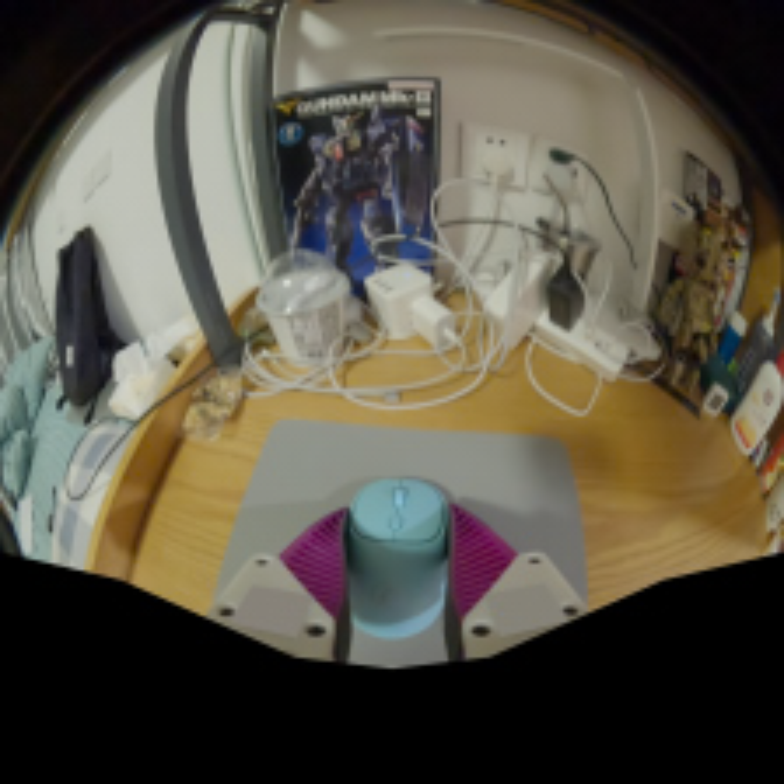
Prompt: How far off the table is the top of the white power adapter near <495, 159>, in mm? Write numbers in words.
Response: two hundred seventeen millimetres

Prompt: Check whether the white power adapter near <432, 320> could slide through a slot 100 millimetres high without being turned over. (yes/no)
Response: yes

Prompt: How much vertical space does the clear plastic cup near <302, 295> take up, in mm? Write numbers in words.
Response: one hundred four millimetres

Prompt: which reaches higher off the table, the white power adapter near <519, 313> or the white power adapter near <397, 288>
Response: the white power adapter near <519, 313>

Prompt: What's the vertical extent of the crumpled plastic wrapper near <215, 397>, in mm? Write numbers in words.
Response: twenty-one millimetres

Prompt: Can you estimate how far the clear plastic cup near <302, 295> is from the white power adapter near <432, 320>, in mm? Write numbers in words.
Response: one hundred twenty-seven millimetres

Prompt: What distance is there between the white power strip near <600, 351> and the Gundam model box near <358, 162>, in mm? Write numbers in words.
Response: three hundred thirty-six millimetres

